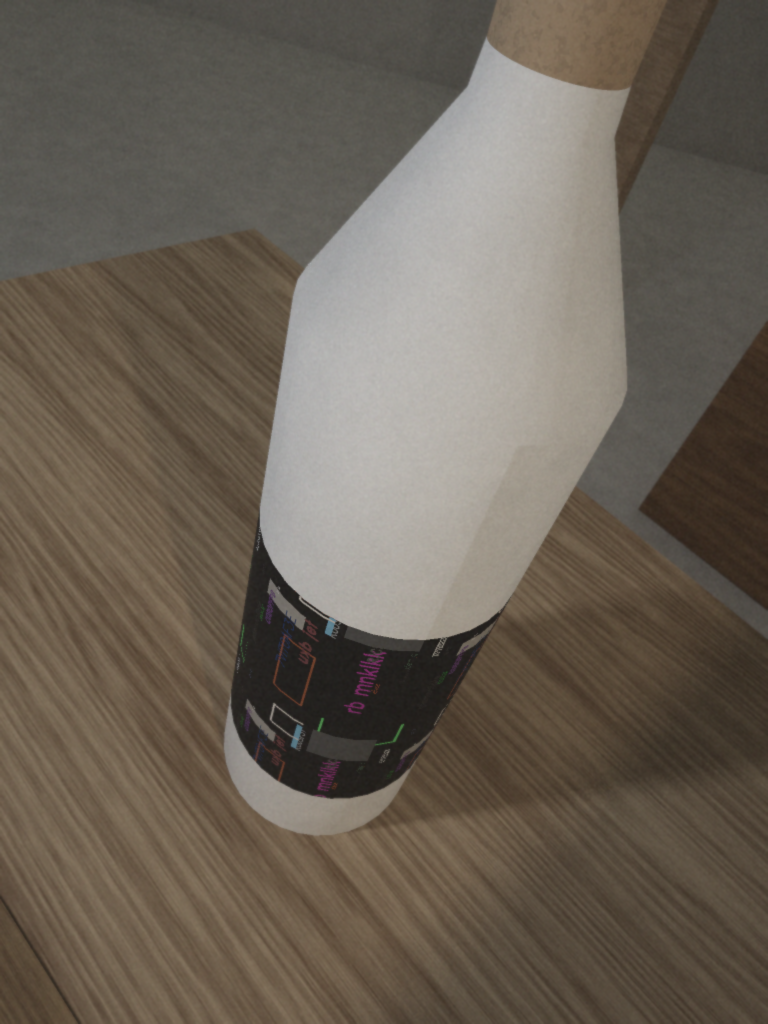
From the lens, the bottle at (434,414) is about 16 cm away.
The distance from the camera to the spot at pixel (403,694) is 24 cm.
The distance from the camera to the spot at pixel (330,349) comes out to 17 cm.
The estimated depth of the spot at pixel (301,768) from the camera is 28 cm.
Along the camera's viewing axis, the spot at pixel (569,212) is 15 cm out.
